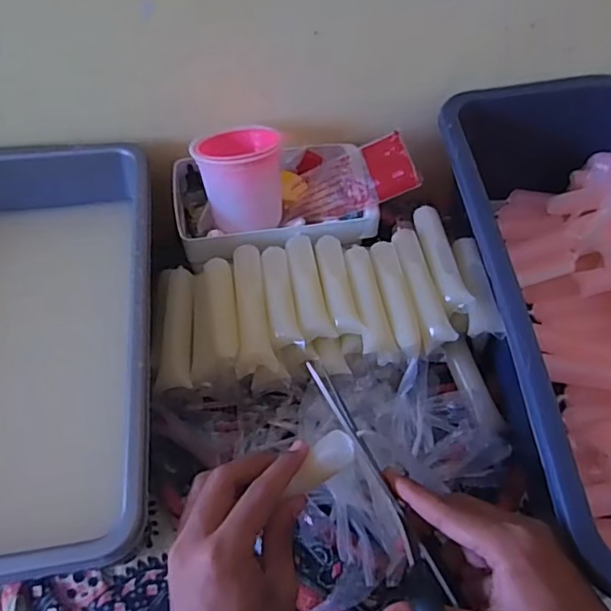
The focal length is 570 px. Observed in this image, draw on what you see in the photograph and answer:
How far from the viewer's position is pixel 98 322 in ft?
1.86

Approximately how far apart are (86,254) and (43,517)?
9.64 inches

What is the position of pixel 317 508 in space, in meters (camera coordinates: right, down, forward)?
(0.010, 0.167, 0.465)

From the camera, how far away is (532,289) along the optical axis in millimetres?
587

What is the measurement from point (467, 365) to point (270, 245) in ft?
0.71

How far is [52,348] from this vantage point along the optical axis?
21.30 inches

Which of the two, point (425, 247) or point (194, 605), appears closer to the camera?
point (194, 605)

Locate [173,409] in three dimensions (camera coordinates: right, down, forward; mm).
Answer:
(-119, 95, 522)

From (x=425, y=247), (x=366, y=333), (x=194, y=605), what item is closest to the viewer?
(x=194, y=605)

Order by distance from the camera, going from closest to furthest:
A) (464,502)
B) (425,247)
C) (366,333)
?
(464,502) < (366,333) < (425,247)

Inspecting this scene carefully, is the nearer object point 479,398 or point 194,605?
point 194,605

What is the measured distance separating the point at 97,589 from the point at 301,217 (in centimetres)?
36.2

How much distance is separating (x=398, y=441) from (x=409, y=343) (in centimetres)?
8.5

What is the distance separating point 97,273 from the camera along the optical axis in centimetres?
57.4

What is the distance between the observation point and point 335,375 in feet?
1.68

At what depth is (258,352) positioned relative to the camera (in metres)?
0.47

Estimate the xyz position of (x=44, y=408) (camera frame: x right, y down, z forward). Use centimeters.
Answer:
(-23.4, 9.3, 52.0)

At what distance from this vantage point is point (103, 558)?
34.6 centimetres

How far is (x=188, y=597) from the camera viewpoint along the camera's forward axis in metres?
0.32

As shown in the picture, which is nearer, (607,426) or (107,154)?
(607,426)

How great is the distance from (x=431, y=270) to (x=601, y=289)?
19.3cm

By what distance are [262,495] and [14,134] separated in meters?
0.42

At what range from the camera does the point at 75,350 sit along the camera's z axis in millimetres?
550
